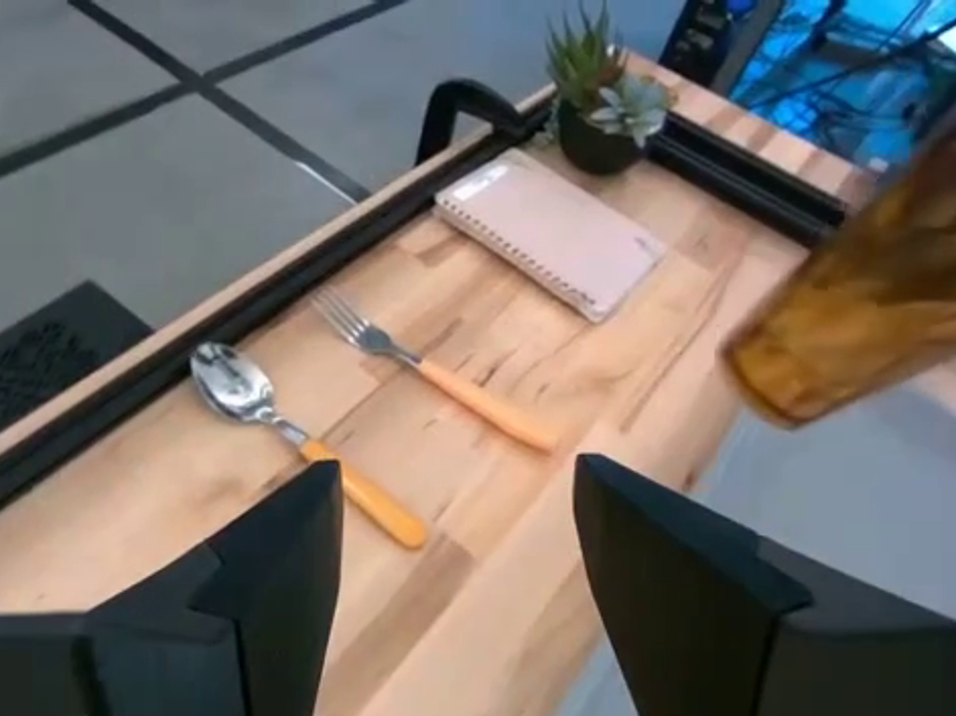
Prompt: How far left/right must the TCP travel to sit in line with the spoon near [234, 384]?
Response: Roughly 12 centimetres to the left.

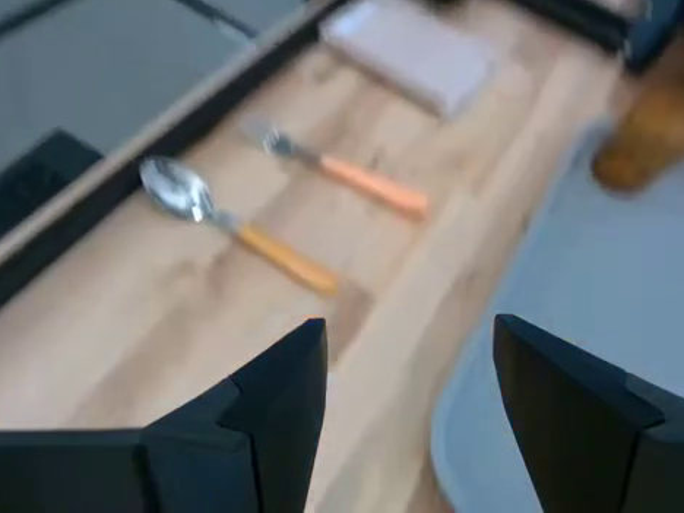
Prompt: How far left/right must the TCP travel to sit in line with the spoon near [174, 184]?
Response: Roughly 18 centimetres to the left.

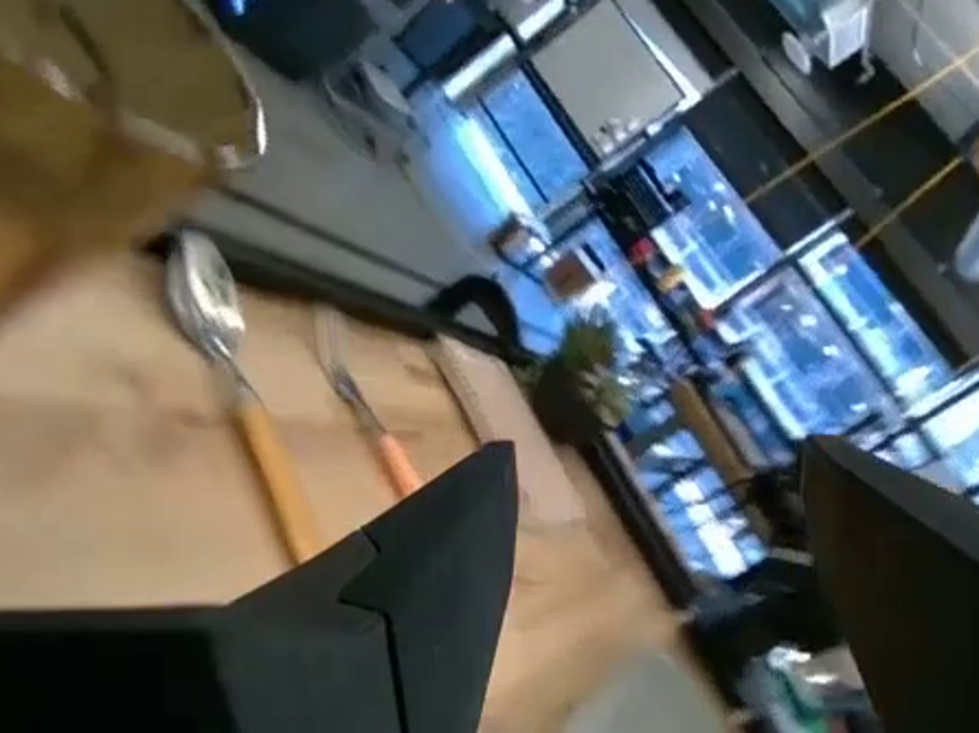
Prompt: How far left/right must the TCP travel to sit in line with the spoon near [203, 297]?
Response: Roughly 21 centimetres to the left.

